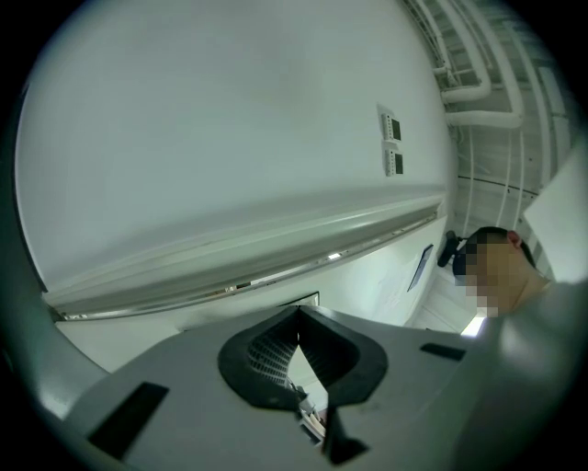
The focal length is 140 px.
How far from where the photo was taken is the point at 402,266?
47.4cm

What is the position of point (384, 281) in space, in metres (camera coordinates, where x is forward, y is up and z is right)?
(0.452, -0.165, 0.340)

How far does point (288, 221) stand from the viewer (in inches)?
11.15

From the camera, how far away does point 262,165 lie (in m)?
0.240

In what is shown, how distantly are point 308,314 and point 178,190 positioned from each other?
0.914ft

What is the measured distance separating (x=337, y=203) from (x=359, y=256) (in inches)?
6.08

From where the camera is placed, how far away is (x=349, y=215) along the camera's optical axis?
0.325 meters

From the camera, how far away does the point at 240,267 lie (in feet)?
0.898

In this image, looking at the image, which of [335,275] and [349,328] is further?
[335,275]

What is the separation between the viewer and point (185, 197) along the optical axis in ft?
0.682

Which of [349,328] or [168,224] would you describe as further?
[168,224]

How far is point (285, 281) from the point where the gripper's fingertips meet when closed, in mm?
193

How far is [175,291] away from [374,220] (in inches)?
20.64

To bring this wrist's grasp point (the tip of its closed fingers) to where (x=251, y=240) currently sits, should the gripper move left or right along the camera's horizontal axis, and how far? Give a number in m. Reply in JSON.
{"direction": "left", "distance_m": 0.091}

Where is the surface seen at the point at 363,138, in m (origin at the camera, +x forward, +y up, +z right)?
(0.297, 0.262, 0.184)

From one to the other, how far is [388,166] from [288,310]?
0.473 metres

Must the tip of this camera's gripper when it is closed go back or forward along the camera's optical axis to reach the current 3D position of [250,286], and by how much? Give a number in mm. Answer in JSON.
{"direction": "forward", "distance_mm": 162}

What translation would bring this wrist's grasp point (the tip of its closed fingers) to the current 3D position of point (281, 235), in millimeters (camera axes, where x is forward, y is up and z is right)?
(173, 57, -32)

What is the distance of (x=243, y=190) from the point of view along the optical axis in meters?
0.244

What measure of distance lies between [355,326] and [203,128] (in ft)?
1.081

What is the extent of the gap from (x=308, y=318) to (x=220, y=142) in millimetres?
288

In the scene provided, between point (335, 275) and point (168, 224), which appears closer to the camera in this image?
point (168, 224)

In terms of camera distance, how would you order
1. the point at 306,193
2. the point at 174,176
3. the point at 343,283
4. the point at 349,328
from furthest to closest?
the point at 343,283 → the point at 306,193 → the point at 174,176 → the point at 349,328

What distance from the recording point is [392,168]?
0.356 m

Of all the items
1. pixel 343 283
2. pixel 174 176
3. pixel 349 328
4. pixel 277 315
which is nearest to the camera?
pixel 349 328

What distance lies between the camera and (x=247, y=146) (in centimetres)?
22.0

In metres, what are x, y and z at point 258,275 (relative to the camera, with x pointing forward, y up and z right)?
(0.278, -0.078, -0.072)
